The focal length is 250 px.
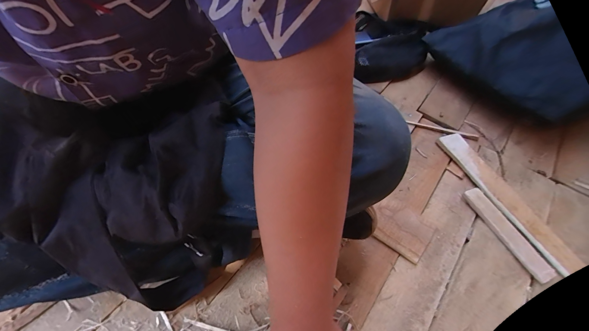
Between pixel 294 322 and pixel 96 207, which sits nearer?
pixel 294 322

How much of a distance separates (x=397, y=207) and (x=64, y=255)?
0.428 metres

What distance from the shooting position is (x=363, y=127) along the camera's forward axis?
8.06 inches

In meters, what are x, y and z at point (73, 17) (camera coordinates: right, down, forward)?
(-0.137, -0.092, 0.154)

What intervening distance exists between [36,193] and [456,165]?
0.581 m

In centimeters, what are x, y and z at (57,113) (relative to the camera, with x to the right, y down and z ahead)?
(-24.9, -5.4, 26.0)

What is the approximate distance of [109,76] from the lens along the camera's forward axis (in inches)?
8.61

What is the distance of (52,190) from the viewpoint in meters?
0.235

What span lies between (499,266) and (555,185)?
21.3cm

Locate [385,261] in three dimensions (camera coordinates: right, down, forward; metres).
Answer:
(0.135, 0.143, 0.369)

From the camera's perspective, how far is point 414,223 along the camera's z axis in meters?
0.388

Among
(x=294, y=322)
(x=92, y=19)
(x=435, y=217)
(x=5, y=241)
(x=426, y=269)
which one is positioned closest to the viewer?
(x=92, y=19)

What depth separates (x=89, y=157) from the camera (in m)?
0.260

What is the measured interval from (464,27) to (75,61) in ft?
2.126

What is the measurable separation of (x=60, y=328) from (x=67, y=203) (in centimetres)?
20.1

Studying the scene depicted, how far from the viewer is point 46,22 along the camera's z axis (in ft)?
0.497

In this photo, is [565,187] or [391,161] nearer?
[391,161]

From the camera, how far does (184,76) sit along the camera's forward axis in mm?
263

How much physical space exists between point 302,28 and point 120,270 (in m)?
0.291

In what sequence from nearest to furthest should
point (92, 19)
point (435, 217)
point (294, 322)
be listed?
point (92, 19) < point (294, 322) < point (435, 217)

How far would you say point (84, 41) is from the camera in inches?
6.78

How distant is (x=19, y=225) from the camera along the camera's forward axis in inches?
8.80

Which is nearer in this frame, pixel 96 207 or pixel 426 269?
pixel 96 207
